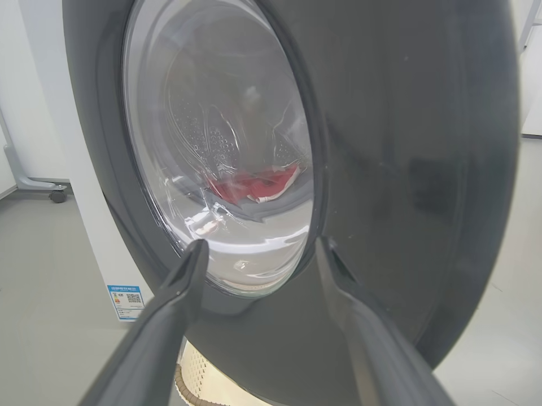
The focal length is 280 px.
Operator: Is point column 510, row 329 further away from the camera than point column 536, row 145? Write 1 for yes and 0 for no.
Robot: 0
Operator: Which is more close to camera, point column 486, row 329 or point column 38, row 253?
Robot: point column 486, row 329
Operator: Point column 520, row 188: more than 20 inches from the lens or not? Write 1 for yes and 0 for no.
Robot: 1
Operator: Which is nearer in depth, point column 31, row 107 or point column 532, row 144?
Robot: point column 31, row 107
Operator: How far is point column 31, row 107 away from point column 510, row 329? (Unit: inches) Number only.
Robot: 54.4
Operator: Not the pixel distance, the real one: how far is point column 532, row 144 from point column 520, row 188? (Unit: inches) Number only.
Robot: 45.2
